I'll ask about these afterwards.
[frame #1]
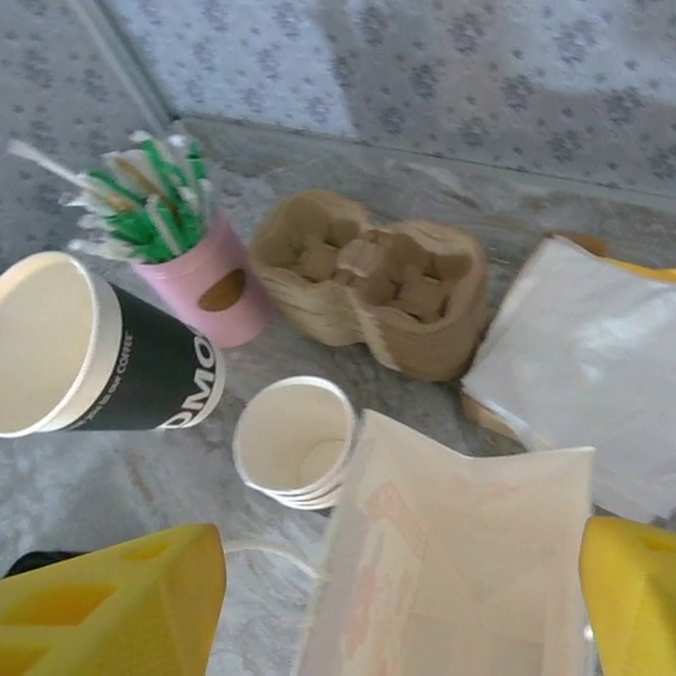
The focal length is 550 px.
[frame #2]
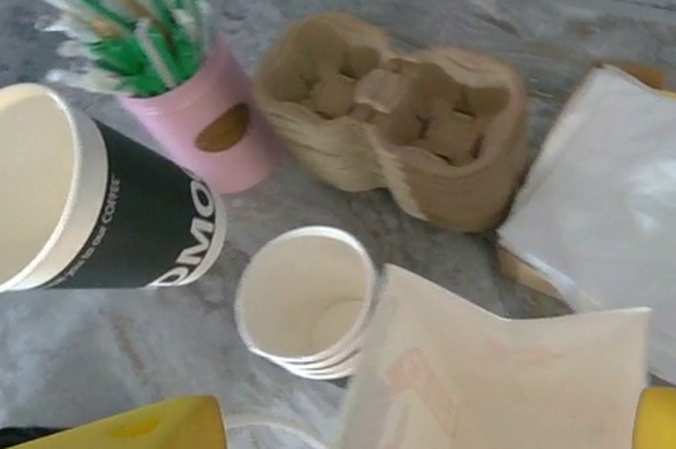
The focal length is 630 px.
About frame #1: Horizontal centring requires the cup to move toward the right.
